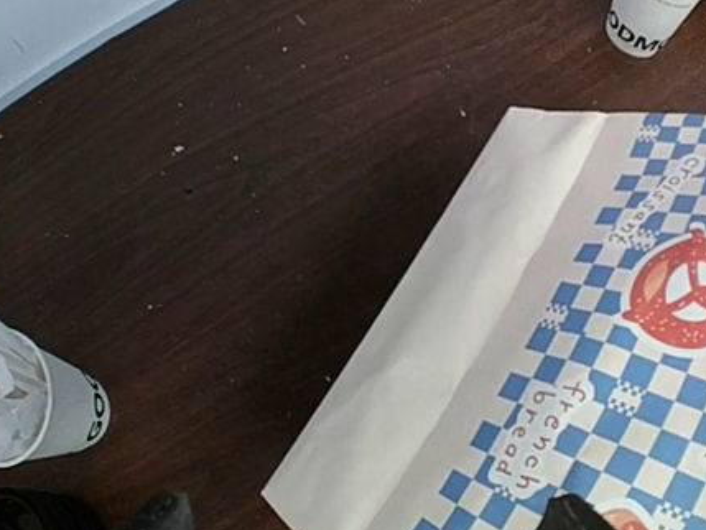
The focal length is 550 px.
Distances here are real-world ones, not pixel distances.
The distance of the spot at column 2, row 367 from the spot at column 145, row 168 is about 291 mm.
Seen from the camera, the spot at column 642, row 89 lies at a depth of 469 mm.
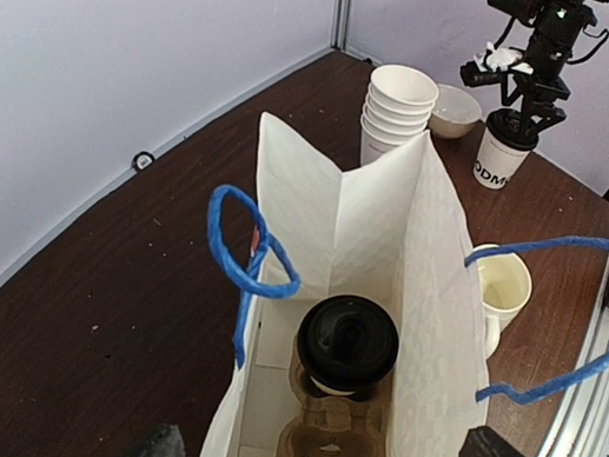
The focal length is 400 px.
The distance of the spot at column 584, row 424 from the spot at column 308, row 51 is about 876 mm.
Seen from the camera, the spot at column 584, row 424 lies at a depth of 376 mm.
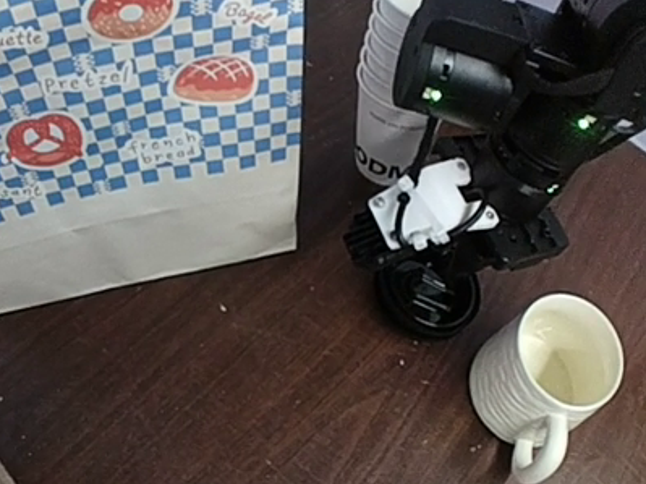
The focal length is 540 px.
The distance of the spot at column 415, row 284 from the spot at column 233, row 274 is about 152 mm.
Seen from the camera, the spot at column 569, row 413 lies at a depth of 334 mm.
